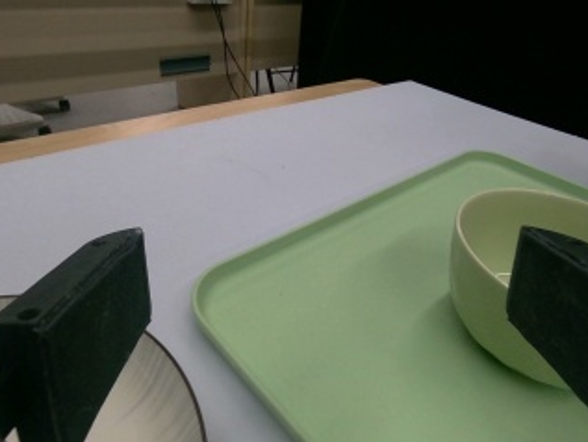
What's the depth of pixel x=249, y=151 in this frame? That's 41.1 centimetres.
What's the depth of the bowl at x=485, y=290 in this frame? That's 19.4 centimetres.
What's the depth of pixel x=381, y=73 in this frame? That's 135.6 centimetres.
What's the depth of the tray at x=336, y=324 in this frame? That's 23.2 centimetres.
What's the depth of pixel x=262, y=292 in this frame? That's 24.5 centimetres.
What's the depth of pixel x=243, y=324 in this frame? That's 22.4 centimetres.
